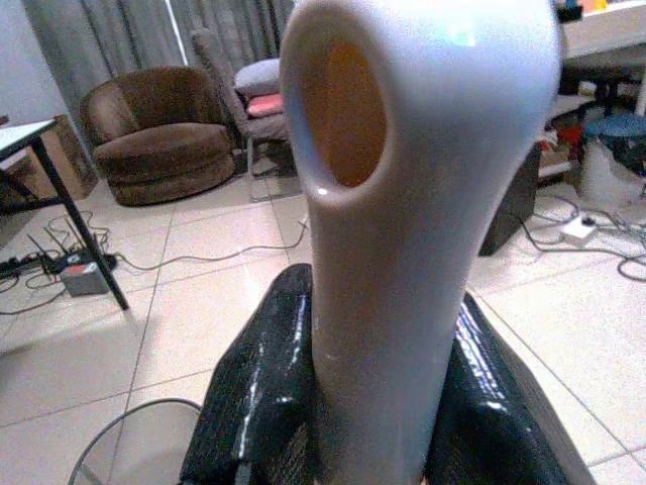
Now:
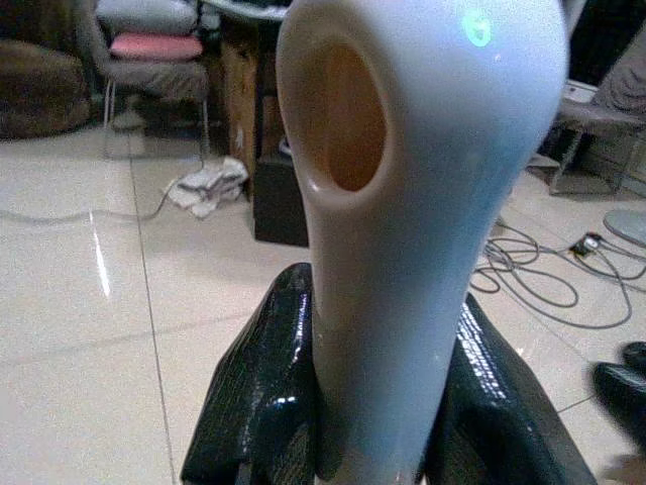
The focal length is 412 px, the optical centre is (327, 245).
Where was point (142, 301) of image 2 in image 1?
hidden
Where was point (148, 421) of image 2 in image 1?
hidden
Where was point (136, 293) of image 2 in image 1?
hidden
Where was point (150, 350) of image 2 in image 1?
hidden
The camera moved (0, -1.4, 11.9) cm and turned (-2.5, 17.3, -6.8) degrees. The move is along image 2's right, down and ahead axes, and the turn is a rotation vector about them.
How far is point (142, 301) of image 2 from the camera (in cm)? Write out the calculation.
In image 1: hidden, so can't triangulate
Estimated depth ≈ 105.7 cm
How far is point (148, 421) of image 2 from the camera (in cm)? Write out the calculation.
In image 1: hidden, so can't triangulate
Estimated depth ≈ 80.3 cm
